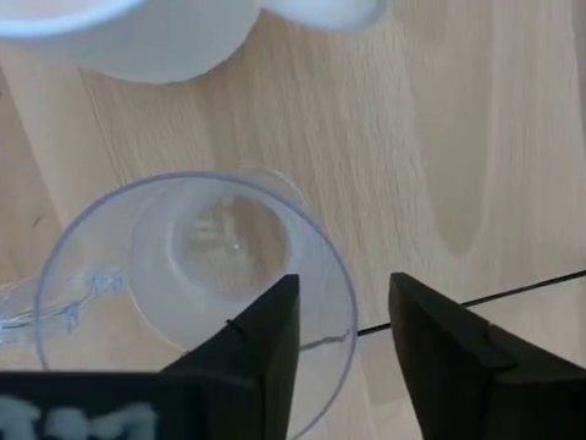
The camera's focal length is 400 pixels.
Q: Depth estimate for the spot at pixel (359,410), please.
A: 9.2 in.
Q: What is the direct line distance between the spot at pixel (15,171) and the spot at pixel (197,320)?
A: 4.8 in.
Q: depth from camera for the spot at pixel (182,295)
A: 7.6 in.
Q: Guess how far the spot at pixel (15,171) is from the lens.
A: 8.1 in.
